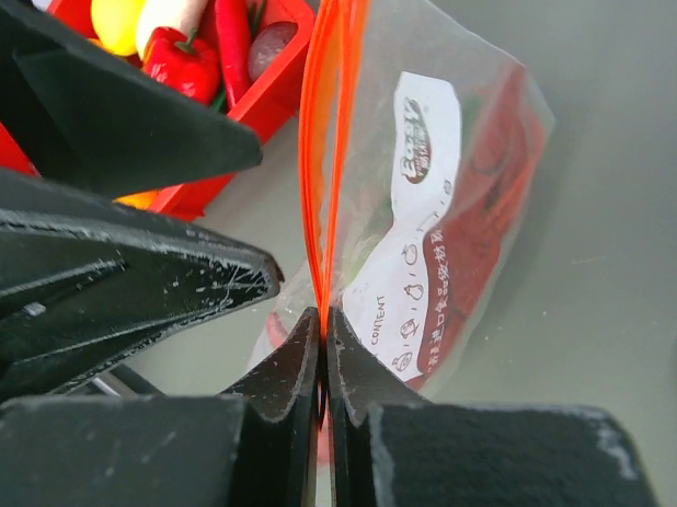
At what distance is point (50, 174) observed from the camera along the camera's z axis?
15.0cm

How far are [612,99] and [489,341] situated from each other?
0.654 feet

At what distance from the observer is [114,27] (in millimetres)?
452

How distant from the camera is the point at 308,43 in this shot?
330 millimetres

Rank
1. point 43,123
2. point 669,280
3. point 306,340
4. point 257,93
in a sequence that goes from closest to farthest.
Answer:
point 306,340 → point 43,123 → point 669,280 → point 257,93

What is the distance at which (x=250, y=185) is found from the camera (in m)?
0.44

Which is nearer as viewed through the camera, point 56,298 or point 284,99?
point 56,298

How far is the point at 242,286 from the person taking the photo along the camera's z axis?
106mm

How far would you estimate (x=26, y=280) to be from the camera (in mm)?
88

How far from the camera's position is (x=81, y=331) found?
0.10 meters

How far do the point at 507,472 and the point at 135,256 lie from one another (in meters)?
0.08

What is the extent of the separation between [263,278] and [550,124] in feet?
0.99

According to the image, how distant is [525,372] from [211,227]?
0.33 metres

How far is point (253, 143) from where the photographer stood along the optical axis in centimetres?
15.5

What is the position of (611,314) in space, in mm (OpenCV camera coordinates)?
(195, 44, 305)

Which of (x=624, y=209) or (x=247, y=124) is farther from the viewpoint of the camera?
(x=247, y=124)

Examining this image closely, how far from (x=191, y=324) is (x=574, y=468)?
0.315 feet

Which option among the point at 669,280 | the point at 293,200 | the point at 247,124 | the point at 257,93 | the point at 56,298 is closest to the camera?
the point at 56,298

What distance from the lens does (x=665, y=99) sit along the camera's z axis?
295mm

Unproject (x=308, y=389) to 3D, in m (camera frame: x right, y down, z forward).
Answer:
(-0.006, 0.027, 0.083)

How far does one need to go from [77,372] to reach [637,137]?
35.6 centimetres

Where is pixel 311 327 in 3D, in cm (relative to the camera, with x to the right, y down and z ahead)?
(-0.8, 2.2, 12.5)

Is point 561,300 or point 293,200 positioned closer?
point 561,300
